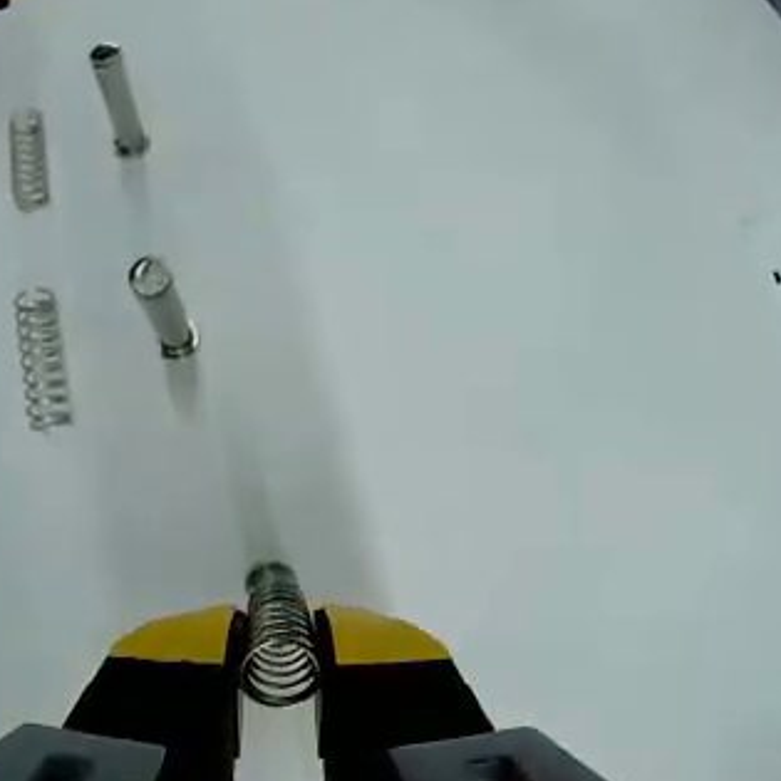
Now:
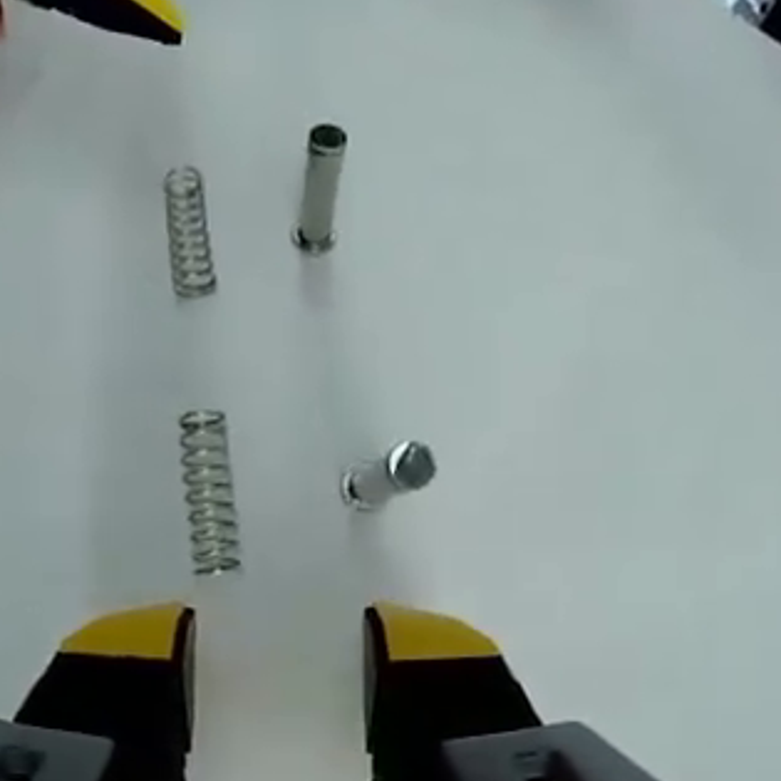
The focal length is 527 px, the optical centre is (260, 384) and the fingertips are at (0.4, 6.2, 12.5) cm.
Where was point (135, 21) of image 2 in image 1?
out of view
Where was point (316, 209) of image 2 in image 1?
[119, 118]
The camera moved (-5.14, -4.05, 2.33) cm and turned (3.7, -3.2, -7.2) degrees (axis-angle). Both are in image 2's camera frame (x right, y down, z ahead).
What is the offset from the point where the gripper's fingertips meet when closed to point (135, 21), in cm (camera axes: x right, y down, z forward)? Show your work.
Same point in image 1: out of view, so can't triangulate
Estimated depth: about 14.3 cm
Right of the camera: about -4.2 cm
Down from the camera: about -12.3 cm
From the fingertips = (right, down, depth) - fingertips = (-4.2, -12.3, 14.3) - (0.4, 6.2, 12.5) = (-4.6, -18.5, 1.8) cm
Between the fingers? no
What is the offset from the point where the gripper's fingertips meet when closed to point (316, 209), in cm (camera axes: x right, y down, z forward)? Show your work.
Same point in image 1: (119, 118)
Lens distortion: too large to triangulate
Estimated depth: about 17.0 cm
Right of the camera: about 1.9 cm
Down from the camera: about -5.9 cm
From the fingertips = (right, down, depth) - fingertips = (1.9, -5.9, 17.0) - (0.4, 6.2, 12.5) = (1.5, -12.1, 4.5) cm
Between the fingers? no
